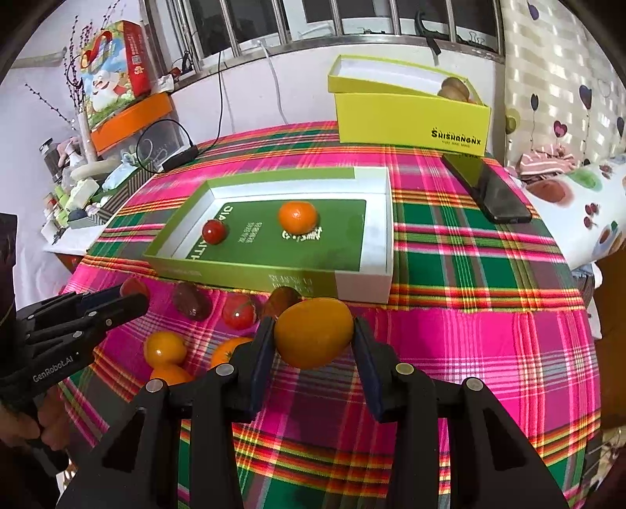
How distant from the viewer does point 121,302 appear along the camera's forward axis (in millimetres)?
131

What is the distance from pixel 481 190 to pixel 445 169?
0.078 metres

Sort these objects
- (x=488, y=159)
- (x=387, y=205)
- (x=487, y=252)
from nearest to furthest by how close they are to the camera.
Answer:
(x=487, y=252)
(x=387, y=205)
(x=488, y=159)

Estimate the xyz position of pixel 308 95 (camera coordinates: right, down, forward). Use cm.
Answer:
(-0.7, -43.3, 51.6)

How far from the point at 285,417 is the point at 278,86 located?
0.683 metres

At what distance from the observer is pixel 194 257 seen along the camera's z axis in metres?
0.246

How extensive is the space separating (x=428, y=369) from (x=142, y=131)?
802mm

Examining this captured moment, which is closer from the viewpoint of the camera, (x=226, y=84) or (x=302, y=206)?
(x=302, y=206)

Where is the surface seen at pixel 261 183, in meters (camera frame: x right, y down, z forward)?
(-0.063, -0.101, 0.291)

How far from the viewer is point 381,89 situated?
299mm

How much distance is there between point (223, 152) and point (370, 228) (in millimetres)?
417

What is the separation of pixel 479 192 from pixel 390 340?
222 mm

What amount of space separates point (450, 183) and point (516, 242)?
12.2 centimetres

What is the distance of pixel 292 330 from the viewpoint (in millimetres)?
103

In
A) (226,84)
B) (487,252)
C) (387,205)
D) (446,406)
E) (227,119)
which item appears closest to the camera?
(446,406)

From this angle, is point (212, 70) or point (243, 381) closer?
point (243, 381)

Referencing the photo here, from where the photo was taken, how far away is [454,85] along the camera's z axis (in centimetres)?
28.2

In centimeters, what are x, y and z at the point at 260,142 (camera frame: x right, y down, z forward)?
(-11.2, -26.6, 47.8)

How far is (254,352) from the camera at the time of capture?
0.089 m

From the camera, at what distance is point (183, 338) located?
183 mm

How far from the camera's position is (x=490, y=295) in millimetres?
159

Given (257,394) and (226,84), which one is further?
(226,84)

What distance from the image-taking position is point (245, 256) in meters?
0.234
